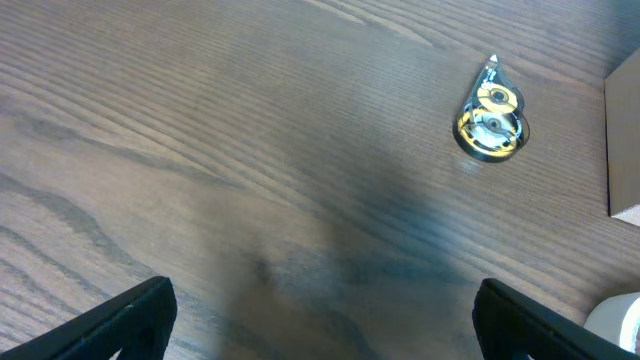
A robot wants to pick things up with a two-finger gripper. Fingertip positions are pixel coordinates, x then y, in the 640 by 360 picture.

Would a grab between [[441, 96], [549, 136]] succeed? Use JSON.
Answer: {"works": true}

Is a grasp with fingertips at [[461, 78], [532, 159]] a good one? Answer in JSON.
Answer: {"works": false, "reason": "slips"}

